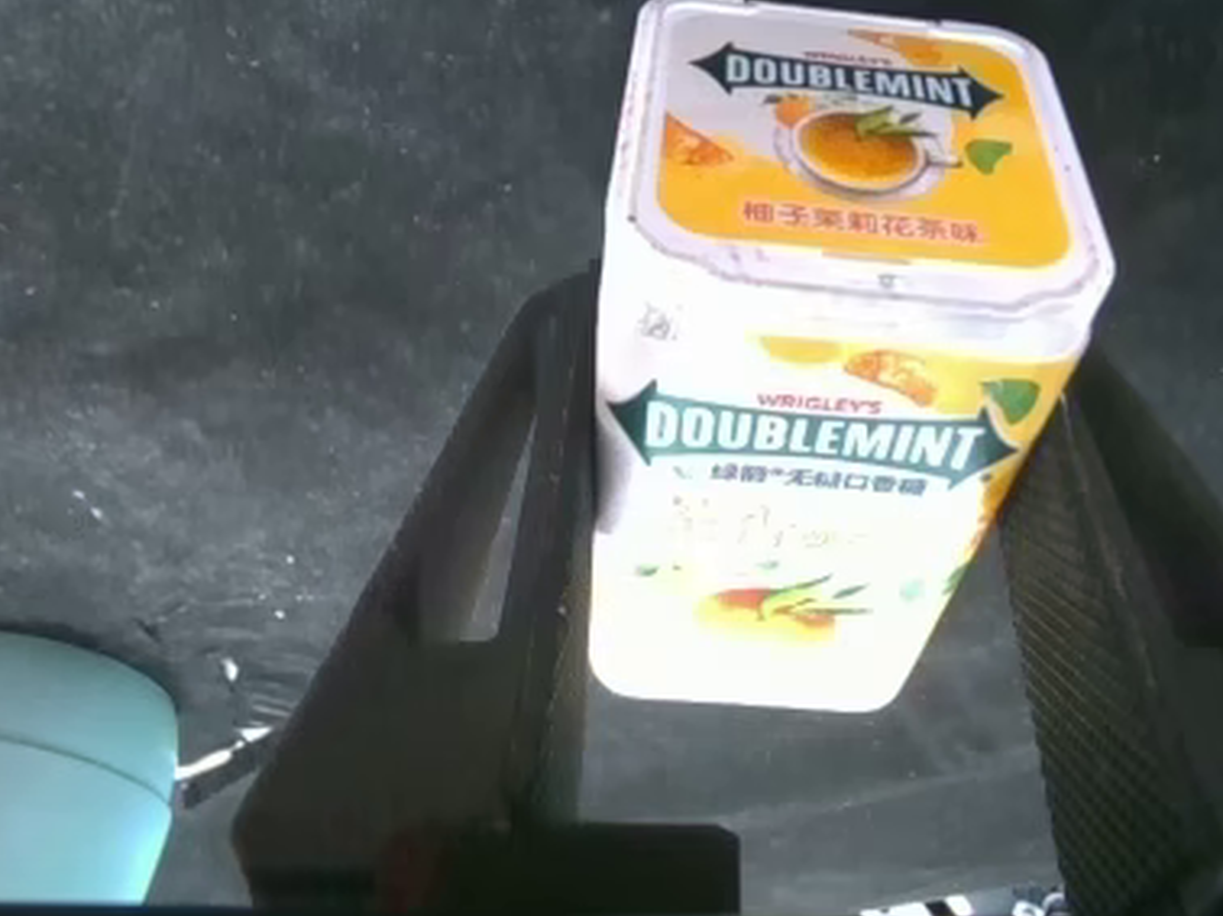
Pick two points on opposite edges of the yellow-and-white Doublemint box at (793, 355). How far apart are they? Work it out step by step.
Actual span ≈ 4.5 cm
Opposite edges: (595, 340), (1069, 378)
Span in pixels = √((1069 − 595)² + (378 − 340)²) = 476 px
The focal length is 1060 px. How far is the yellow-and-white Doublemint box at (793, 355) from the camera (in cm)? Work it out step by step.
Distance from the camera = focal length × actual span / span in pixels = 1060 × 4.5 / 476 = 10.0 cm
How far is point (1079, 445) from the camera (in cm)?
10.3
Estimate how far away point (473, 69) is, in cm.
11.2
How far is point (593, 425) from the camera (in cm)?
11.2
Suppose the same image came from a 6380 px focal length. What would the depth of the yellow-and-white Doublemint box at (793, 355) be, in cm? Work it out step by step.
Distance from the camera = focal length × actual span / span in pixels = 6380 × 4.5 / 476 = 60.3 cm
